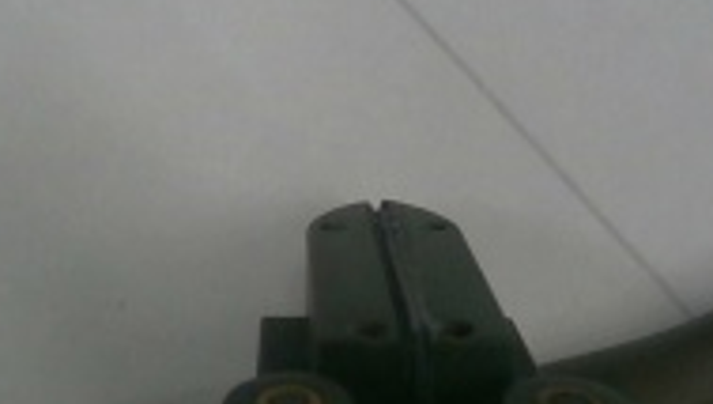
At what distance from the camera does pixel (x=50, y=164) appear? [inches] Roughly 5 in from the viewpoint.
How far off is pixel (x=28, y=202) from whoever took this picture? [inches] About 5 in from the camera.
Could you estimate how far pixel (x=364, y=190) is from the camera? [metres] Roughly 0.12 m from the viewpoint.
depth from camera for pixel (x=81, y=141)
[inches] I'd estimate 5 in.
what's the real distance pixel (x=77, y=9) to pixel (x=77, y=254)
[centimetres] Roughly 4 cm.
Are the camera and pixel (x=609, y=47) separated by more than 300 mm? No.
